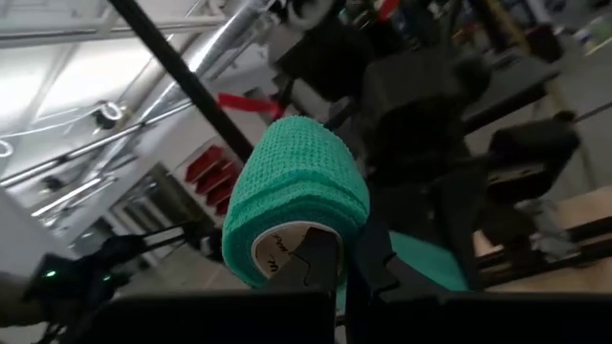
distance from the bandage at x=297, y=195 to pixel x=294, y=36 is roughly 6.6 inches
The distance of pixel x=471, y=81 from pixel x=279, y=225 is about 6.0 inches.
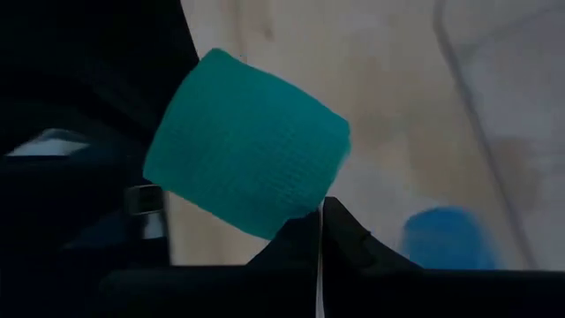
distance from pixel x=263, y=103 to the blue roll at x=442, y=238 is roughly 9.0 inches
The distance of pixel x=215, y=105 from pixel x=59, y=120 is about 1.8 inches.
